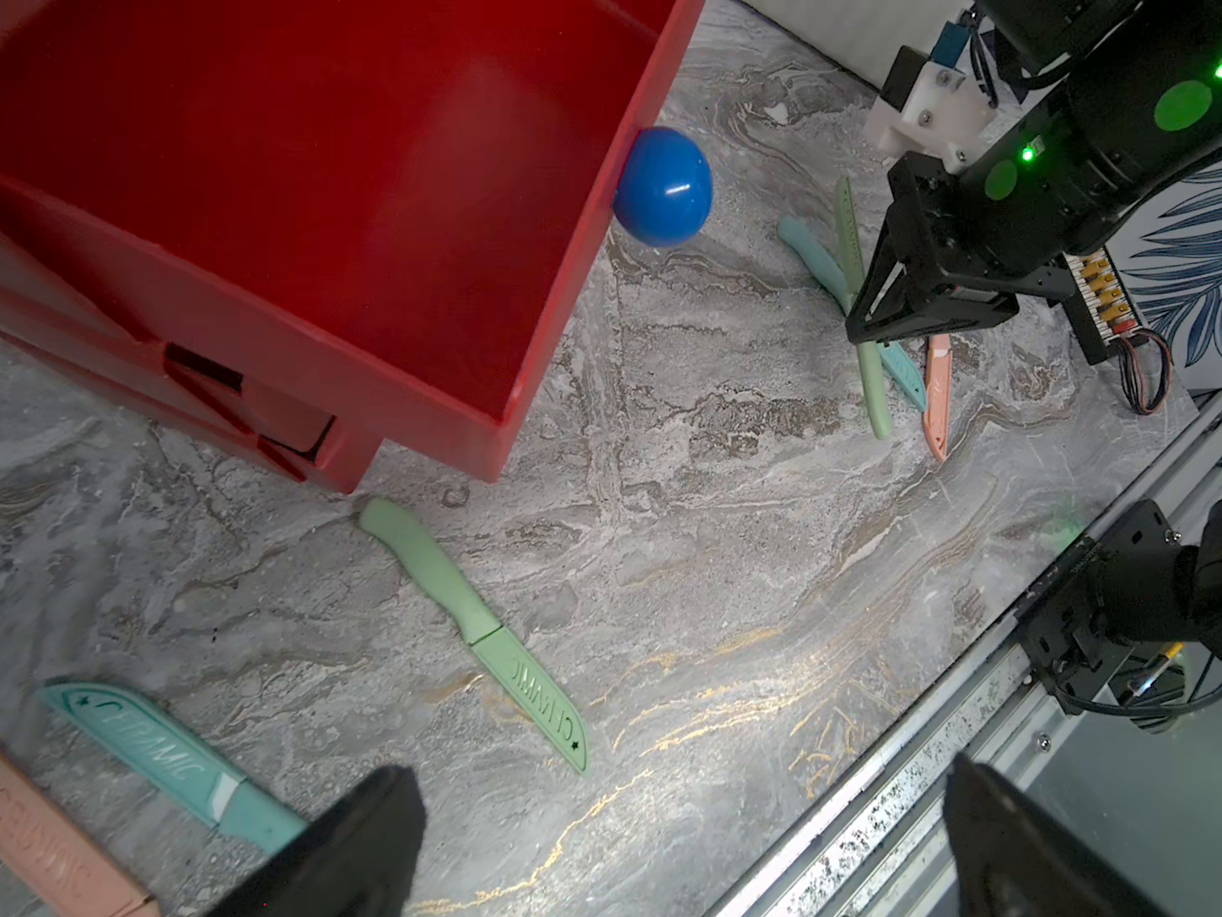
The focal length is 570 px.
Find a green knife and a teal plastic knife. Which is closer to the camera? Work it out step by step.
Green knife: at (392, 525), depth ≈ 28.5 cm
Teal plastic knife: at (128, 725), depth ≈ 23.8 cm
Compare the depths: 23.8 < 28.5
Closer to the camera: teal plastic knife
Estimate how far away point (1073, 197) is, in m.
0.243
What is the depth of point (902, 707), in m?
0.371
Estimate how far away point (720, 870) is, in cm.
31.2
